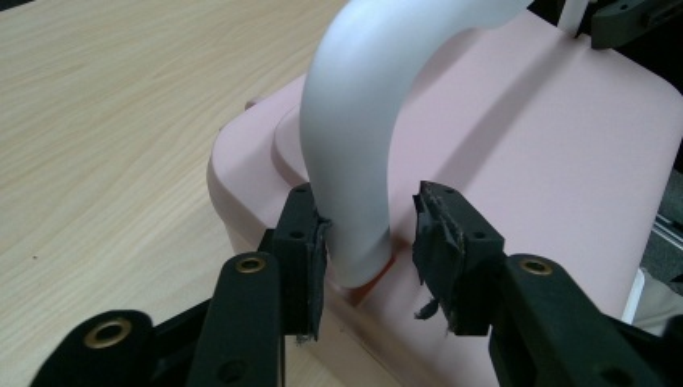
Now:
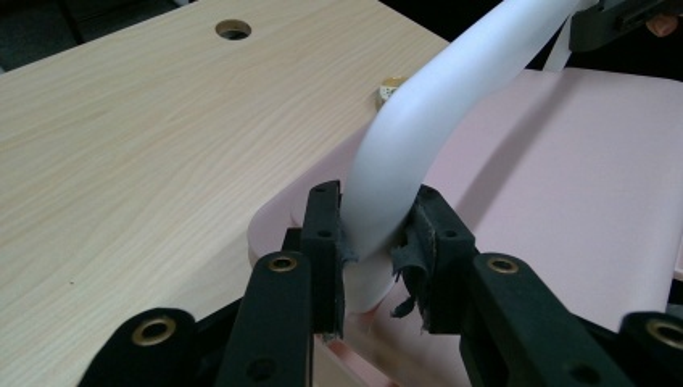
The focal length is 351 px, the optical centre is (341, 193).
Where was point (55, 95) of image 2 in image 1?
[23, 48]
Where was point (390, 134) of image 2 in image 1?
moved
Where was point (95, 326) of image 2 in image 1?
[62, 307]
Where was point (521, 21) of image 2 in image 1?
out of view
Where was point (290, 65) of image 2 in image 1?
[293, 19]
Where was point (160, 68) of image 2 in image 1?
[145, 20]
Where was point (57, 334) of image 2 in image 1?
[15, 316]
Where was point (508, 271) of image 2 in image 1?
on the gripper
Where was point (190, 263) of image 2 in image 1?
[176, 235]
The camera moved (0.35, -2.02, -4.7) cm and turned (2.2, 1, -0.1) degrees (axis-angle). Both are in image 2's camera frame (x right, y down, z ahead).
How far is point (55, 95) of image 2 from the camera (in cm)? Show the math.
In image 1: (23, 48)
Lens distortion: small
With the camera's turn undone = (23, 48) rotated by (-2.2, -1, 0.1) degrees = (17, 61)
Shift in x = 17 - 55 = -38 px
Pixels from centre = 17 - 341 = -324 px
Depth = (focal length * move right - pixels from centre * move ahead) / shift = (351 * 0.35 - (-324) * (-4.7)) / (-38) = (122.85 - 1522.8) / (-38) = -1399.95 / (-38) = 36.8 cm
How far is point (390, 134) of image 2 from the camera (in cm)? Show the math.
In image 1: it moved, so can't triangulate
Estimated depth ≈ 8.4 cm
